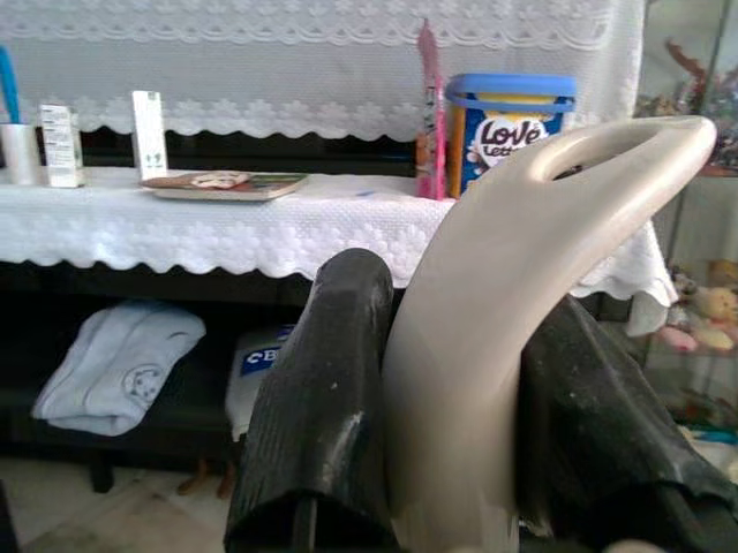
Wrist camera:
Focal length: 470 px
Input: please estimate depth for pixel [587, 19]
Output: About 33.4 inches.
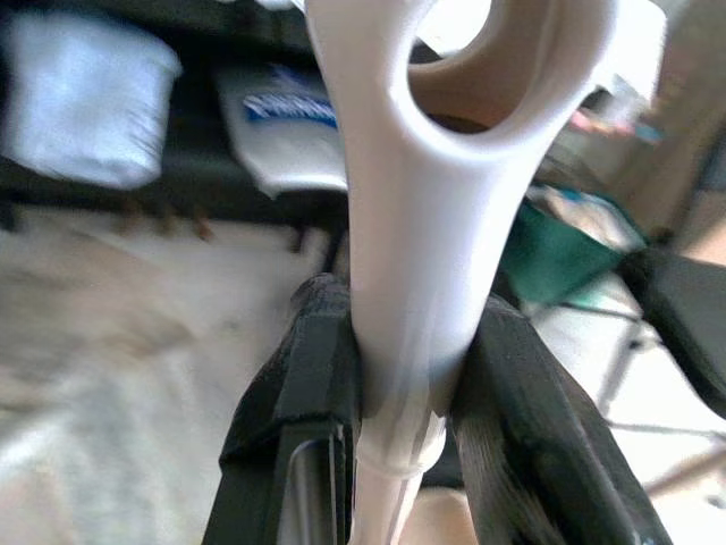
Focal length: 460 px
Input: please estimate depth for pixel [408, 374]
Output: About 2.9 inches.
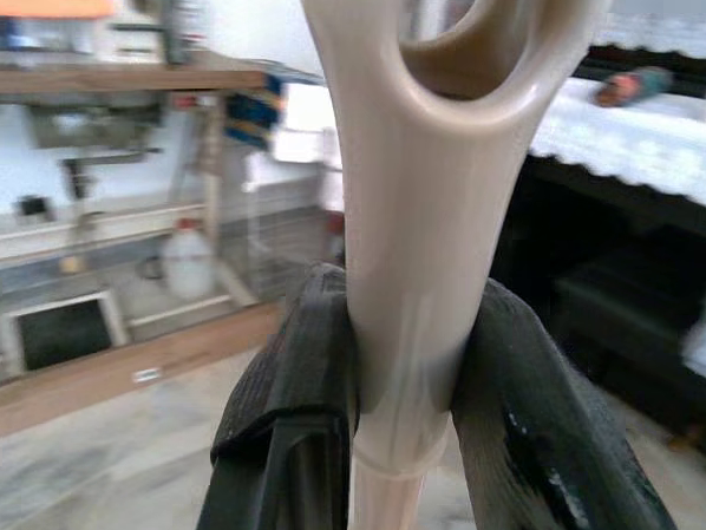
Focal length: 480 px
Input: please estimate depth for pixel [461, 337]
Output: About 2.9 inches.
